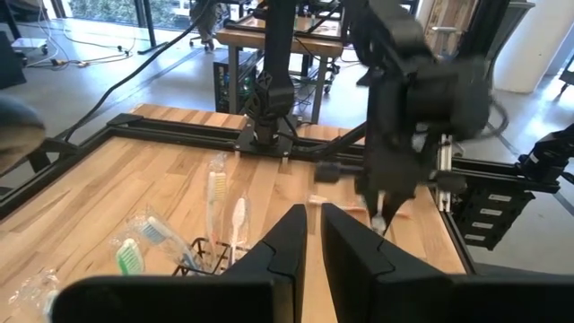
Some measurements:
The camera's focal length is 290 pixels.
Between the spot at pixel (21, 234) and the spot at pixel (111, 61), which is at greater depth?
spot at pixel (111, 61)
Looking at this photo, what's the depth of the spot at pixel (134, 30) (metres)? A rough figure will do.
4.5
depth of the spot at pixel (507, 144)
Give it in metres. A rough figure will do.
2.6
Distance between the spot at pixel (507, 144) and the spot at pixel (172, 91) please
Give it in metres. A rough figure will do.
3.2
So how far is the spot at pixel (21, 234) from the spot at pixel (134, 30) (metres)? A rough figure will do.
5.0
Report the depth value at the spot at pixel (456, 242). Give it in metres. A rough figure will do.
0.5
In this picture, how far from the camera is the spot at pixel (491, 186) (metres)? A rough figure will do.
0.6
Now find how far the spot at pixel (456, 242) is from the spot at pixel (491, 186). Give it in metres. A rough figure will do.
0.2
